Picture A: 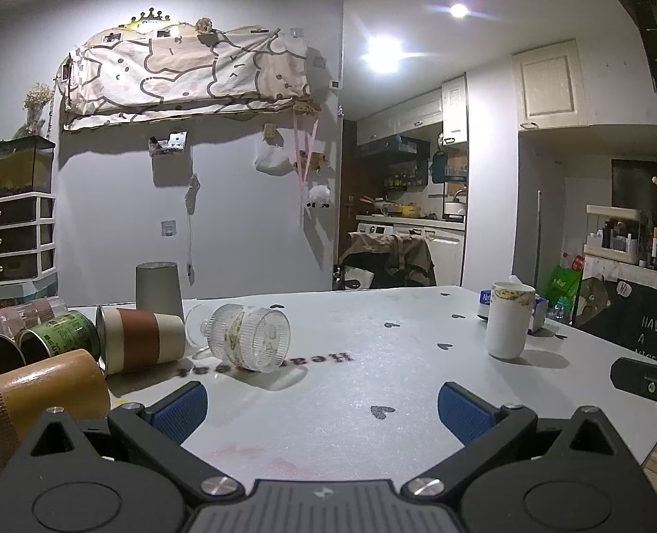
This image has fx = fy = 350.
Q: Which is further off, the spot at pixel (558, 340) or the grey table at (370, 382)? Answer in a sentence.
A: The spot at pixel (558, 340) is the farther one.
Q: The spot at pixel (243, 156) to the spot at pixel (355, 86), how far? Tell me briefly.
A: ~69.0 inches
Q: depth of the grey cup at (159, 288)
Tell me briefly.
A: Roughly 17.1 inches from the viewpoint.
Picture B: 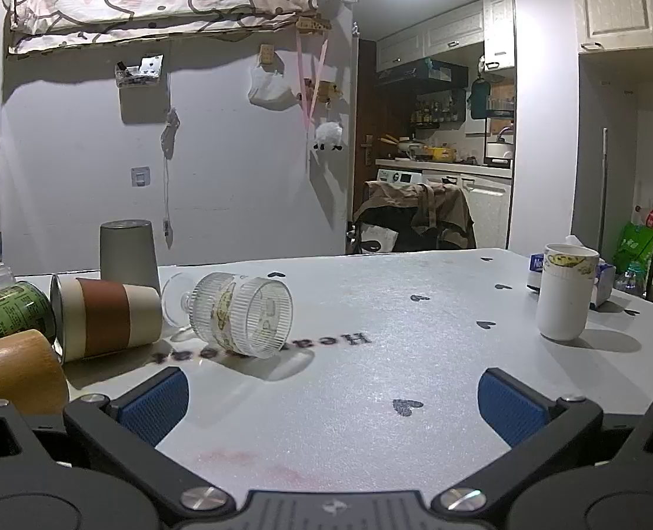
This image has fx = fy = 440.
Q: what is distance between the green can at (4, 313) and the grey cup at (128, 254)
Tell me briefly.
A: Just about 6.4 inches.
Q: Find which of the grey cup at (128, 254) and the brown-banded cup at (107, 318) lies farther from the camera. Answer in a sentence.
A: The grey cup lies farther out.
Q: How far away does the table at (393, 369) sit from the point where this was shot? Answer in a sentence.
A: It's about 15.2 inches away.
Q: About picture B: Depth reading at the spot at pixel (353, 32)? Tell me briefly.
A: 51.3 inches.
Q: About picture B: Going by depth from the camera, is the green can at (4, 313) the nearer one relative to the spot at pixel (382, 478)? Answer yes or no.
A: No.
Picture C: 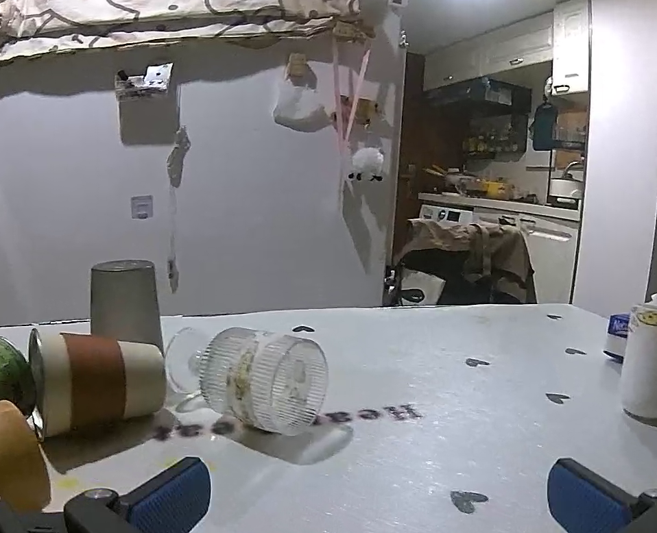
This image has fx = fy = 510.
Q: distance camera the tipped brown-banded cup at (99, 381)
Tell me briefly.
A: Looks like 13.4 inches.
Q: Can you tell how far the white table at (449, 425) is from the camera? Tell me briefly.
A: Roughly 15.5 inches from the viewpoint.
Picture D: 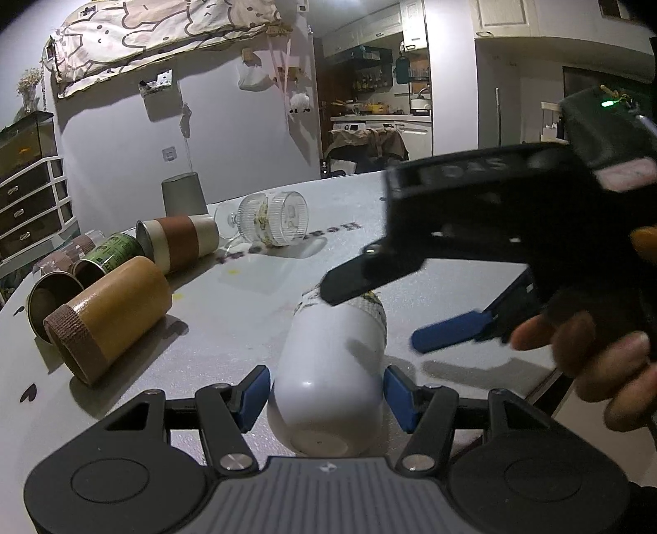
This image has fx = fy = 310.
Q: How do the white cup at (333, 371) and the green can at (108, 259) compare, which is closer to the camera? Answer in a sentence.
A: I'd say the white cup.
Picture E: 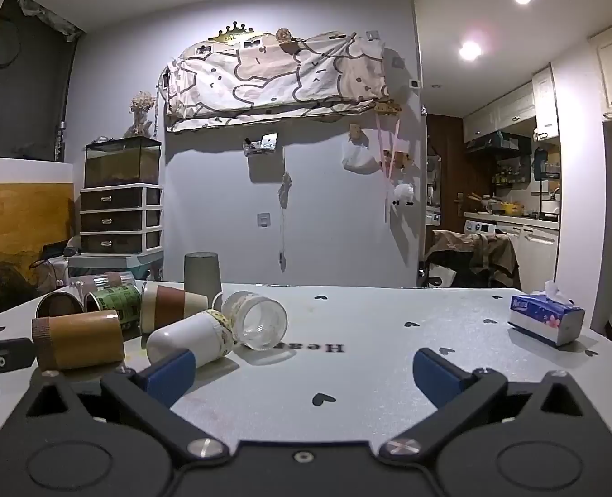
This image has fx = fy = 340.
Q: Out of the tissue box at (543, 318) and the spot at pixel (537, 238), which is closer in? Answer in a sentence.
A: The tissue box at (543, 318) sits closer.
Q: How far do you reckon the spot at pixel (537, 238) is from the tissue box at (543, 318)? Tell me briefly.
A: Close to 76.2 inches.
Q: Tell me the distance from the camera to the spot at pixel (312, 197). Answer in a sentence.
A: It's about 54.5 inches away.
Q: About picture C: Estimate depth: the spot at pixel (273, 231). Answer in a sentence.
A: The depth is 52.4 inches.
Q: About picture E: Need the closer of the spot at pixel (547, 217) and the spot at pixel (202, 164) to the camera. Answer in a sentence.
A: The nearer one is the spot at pixel (202, 164).
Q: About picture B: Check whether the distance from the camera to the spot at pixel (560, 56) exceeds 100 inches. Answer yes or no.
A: No.
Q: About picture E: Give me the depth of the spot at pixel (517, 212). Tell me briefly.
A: 100.9 inches or so.
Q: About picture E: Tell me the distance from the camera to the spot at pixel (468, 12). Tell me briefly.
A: About 50.1 inches.
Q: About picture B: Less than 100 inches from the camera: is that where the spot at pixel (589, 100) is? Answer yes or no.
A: Yes.
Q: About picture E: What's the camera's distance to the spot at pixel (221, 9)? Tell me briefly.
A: 50.8 inches or so.
